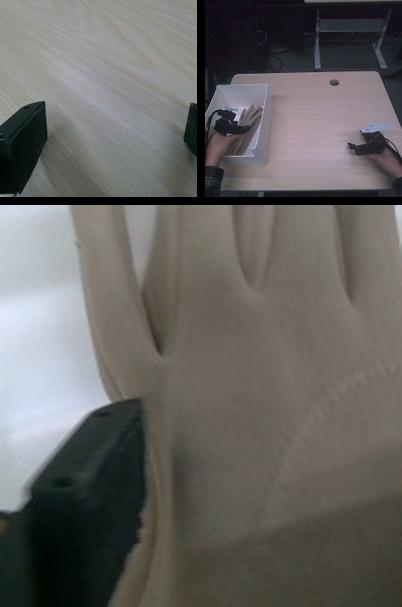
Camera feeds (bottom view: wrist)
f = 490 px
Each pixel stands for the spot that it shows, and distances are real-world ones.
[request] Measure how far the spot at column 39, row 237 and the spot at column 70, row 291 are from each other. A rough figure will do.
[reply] 3 cm.
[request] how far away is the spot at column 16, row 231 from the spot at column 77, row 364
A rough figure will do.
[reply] 6 cm.
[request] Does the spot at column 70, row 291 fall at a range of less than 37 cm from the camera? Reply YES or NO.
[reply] YES.
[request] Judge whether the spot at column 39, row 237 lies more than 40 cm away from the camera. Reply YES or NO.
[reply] NO.
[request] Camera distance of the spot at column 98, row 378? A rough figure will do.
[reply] 17 cm.
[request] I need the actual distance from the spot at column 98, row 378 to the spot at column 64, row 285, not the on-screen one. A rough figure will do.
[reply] 4 cm.
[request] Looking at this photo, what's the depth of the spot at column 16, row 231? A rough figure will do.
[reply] 19 cm.
